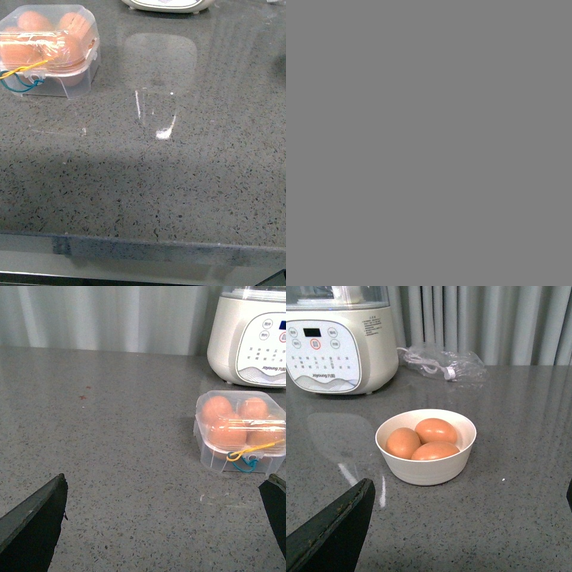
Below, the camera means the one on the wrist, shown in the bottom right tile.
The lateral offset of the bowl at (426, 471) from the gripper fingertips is 3.0cm left.
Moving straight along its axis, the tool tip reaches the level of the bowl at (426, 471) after 11.4cm.
